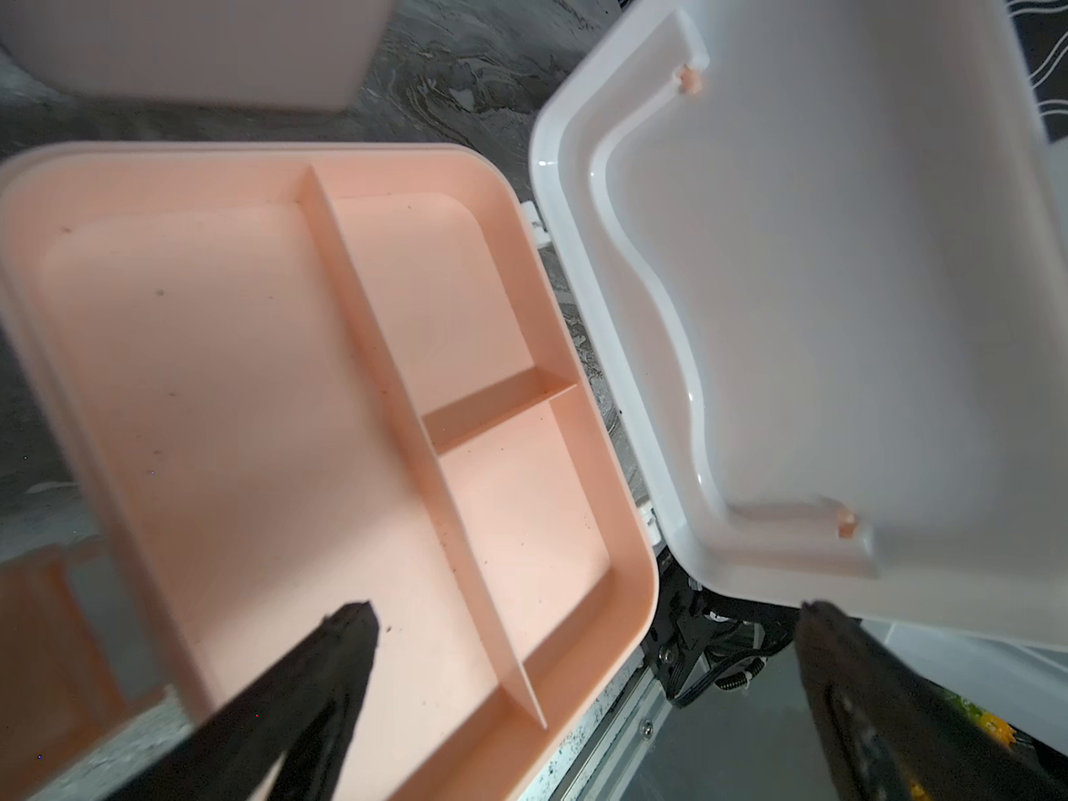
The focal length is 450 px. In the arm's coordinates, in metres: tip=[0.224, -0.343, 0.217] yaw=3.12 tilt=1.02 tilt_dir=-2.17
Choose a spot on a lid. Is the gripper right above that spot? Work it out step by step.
Lid: pixel (838, 245)
Where the gripper would land: (413, 596)
Offset right in the image: about 0.075 m
Offset up in the image: about 0.104 m
Image right, in the arm's axes = (cos(yaw), sin(yaw)) = (cos(3.12), sin(3.12)) = (-1.000, 0.022)
Image up, in the arm's axes = (-sin(yaw), cos(yaw)) = (-0.022, -1.000)
Move = offset right * image right + offset up * image up = 0.075 * (-1.000, 0.022) + 0.104 * (-0.022, -1.000) = (-0.077, -0.102) m
Target = tip + move = (0.224, -0.343) + (-0.077, -0.102) = (0.147, -0.445) m
Length of the move = sqrt((-0.077)^2 + (-0.102)^2) = 0.128 m
Lined up (within 0.02 m)? 0.128 >= 0.02, so no
